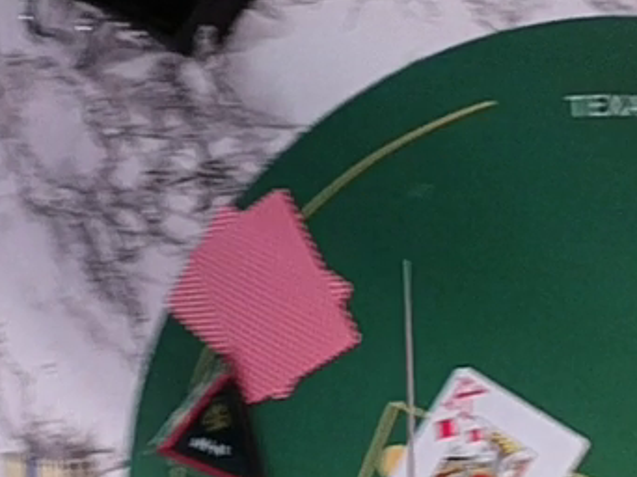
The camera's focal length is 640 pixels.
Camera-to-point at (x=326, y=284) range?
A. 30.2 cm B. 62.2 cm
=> A.
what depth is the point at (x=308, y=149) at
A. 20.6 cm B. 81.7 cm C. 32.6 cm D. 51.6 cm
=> C.
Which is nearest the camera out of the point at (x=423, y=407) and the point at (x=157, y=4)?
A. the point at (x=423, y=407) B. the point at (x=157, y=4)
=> A.
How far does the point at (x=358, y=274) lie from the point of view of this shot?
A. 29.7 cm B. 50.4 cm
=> A.
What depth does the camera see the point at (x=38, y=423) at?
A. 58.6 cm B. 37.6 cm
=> B.
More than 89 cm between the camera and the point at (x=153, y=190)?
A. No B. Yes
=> A.
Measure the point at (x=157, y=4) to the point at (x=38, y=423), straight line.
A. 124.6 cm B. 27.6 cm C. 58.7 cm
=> B.
